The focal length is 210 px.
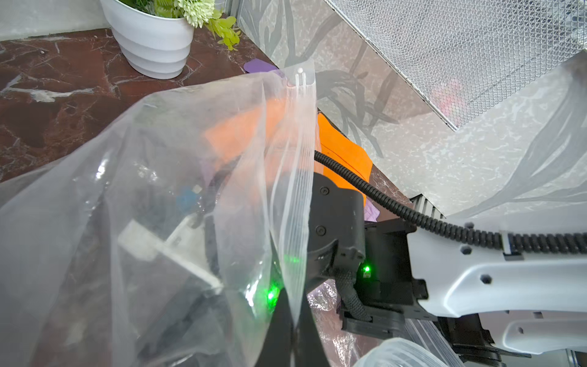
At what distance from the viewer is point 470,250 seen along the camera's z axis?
0.125 metres

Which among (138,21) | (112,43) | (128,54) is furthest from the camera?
(112,43)

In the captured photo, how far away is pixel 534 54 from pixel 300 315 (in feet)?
1.668

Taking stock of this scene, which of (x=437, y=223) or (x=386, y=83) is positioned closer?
(x=437, y=223)

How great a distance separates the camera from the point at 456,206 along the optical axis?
1.808ft

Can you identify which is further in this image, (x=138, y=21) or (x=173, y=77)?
(x=173, y=77)

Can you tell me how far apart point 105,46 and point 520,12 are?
68.3cm

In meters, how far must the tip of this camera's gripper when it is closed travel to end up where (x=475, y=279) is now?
0.110

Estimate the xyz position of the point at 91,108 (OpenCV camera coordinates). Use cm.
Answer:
(-29.4, -10.1, 30.0)

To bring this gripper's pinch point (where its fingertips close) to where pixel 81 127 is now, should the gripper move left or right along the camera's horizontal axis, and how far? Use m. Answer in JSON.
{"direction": "left", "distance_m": 0.292}

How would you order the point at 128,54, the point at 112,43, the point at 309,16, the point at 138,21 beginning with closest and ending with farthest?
the point at 138,21
the point at 128,54
the point at 112,43
the point at 309,16

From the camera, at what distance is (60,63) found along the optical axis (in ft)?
1.011

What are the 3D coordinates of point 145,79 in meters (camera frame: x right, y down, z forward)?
(-0.258, -0.169, 0.359)

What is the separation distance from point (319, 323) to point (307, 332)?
0.914ft

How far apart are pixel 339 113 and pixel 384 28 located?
8.21 inches

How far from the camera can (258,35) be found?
597mm

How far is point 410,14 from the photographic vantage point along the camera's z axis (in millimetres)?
397

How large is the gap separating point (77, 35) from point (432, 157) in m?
0.751

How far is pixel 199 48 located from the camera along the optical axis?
449 millimetres

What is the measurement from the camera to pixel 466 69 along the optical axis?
1.221ft

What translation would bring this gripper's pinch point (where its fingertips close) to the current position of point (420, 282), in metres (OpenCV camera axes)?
(0.086, 0.012, 0.042)

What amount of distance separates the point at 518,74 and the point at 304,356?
50.6 cm

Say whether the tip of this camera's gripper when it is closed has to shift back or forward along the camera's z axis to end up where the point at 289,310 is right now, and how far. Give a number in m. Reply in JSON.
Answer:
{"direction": "back", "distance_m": 0.017}

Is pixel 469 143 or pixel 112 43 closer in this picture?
pixel 112 43

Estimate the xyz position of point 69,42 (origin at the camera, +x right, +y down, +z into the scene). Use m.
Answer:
(-0.357, -0.210, 0.328)

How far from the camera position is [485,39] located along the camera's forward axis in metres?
0.350

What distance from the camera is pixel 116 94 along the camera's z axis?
325 mm
